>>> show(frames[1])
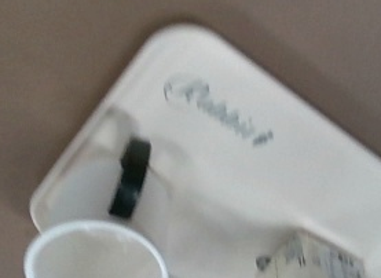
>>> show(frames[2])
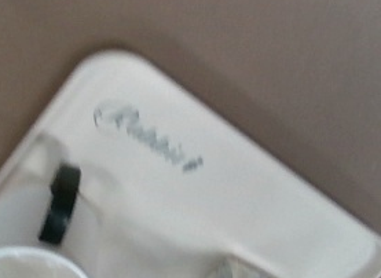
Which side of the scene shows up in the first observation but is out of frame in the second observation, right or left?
Left.
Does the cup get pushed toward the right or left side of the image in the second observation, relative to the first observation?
Left.
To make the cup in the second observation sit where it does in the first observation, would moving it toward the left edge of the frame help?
No.
